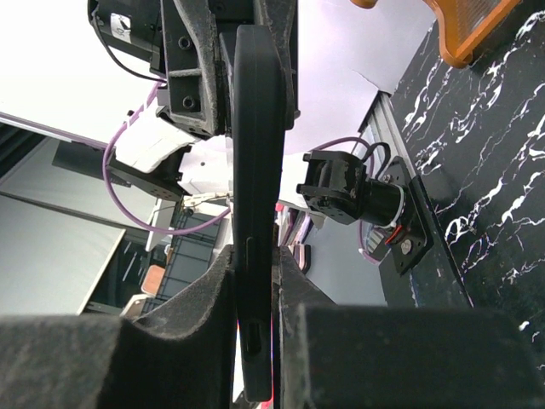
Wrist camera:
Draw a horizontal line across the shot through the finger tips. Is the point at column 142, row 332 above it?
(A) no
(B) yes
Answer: A
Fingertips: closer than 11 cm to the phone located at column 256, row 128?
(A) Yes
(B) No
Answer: A
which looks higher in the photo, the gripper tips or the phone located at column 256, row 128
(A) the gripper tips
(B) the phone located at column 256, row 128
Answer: B
